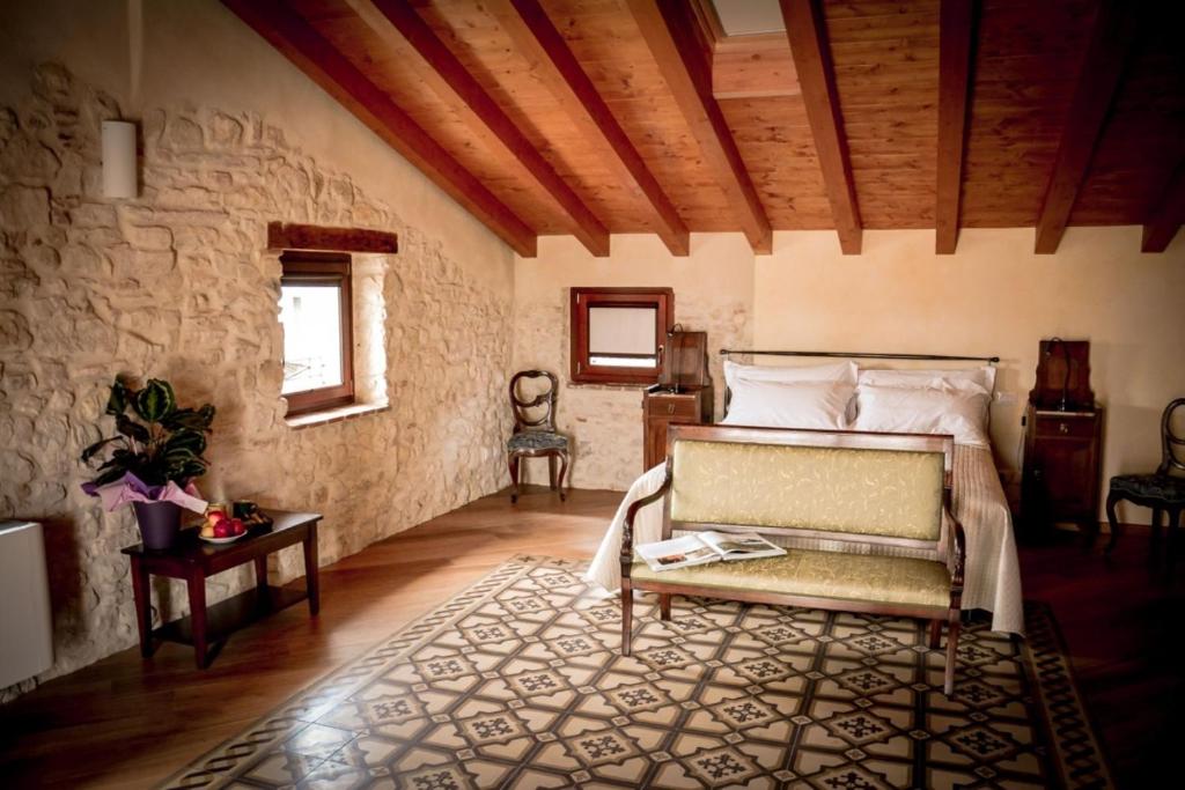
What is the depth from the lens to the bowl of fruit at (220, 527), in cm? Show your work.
Edge pixels: (200, 529), (247, 529)
True span across the view ≈ 20.0 cm
Span in pixels = 247 − 200 = 47 px
Focal length ≈ 920 px
Depth = focal length × true span ÷ span in pixels = 920 × 20.0 ÷ 47 = 391.5 cm
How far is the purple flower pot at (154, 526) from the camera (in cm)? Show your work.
Edge pixels: (133, 509), (182, 510)
True span across the view ≈ 20.8 cm
Span in pixels = √((182 − 133)² + (510 − 509)²) = 49 px
Depth = focal length × true span ÷ span in pixels = 920 × 20.8 ÷ 49 = 390.5 cm
